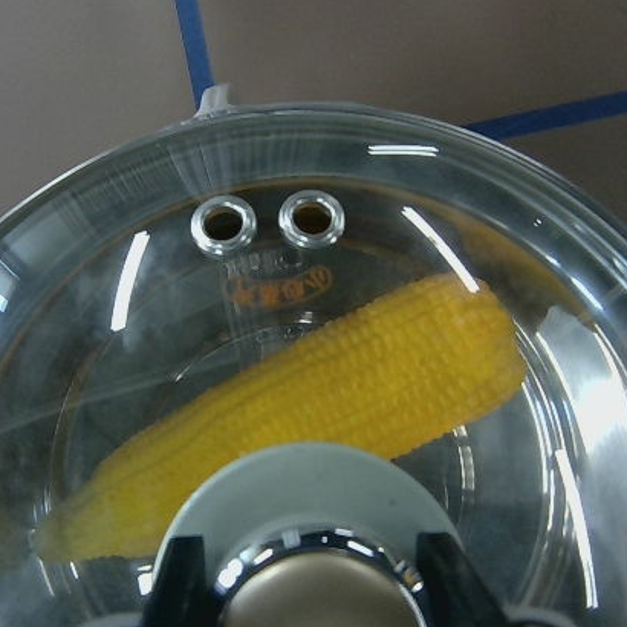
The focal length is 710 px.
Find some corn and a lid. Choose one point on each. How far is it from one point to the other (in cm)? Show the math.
Corn: pixel (416, 364), depth ≈ 22.3 cm
Lid: pixel (107, 303), depth ≈ 22.9 cm
Offset across the image ≈ 10.1 cm
Depth offset = 22.9 - 22.3 = 0.6 cm
Distance = sqrt(offset across the image^2 + depth offset^2) = sqrt(10.1^2 + 0.6^2) = 10.1 cm
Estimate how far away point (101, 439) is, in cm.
25.0
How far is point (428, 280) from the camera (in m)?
0.23
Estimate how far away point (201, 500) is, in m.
0.15
